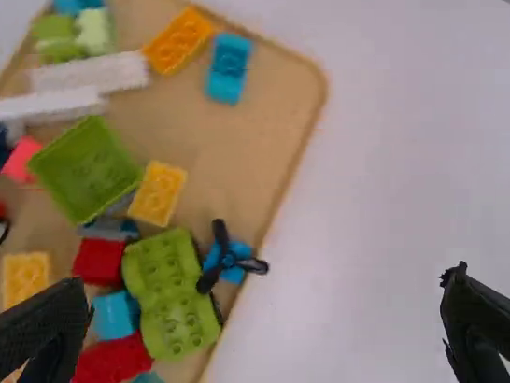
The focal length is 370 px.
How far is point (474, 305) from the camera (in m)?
0.081
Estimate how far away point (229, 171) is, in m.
0.332
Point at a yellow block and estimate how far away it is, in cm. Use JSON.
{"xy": [158, 193], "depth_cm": 30.0}
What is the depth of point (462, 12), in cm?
39.6
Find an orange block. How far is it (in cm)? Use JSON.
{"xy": [178, 40], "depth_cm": 32.4}
